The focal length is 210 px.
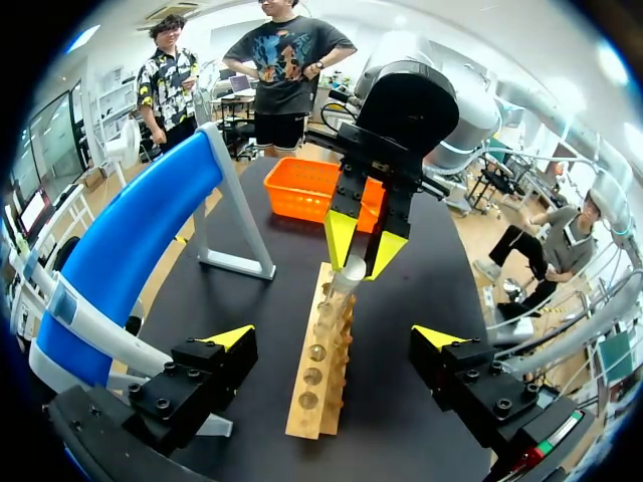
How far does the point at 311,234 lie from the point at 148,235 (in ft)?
1.184

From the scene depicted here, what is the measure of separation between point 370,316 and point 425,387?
16.7 cm

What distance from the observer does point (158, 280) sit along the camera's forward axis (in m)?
1.088

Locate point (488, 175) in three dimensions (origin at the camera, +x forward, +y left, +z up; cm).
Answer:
(202.5, -198.2, 96.0)

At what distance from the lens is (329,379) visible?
229mm

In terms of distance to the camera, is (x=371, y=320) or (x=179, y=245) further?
(x=179, y=245)

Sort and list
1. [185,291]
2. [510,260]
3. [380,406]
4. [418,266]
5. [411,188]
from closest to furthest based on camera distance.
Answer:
[411,188], [380,406], [185,291], [418,266], [510,260]

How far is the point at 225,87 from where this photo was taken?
10.100 ft

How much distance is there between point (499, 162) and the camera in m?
1.740

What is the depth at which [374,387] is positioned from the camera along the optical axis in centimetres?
28.2

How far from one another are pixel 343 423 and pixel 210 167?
383 mm

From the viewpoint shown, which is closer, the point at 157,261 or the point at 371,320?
the point at 157,261

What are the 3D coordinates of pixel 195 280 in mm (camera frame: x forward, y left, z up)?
(349, 262, -57)

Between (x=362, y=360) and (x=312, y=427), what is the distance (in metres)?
0.155

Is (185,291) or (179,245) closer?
(185,291)

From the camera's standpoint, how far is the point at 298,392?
0.197 meters

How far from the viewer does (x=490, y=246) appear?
184.2 cm

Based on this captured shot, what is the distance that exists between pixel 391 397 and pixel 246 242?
405 mm

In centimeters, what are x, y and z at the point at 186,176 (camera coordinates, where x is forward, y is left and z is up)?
(16.8, 14.5, 7.5)

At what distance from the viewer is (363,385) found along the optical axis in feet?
0.930

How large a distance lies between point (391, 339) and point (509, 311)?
1.052m

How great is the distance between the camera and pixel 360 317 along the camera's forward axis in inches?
14.20

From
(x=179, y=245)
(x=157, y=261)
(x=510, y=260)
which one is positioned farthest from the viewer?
(x=510, y=260)
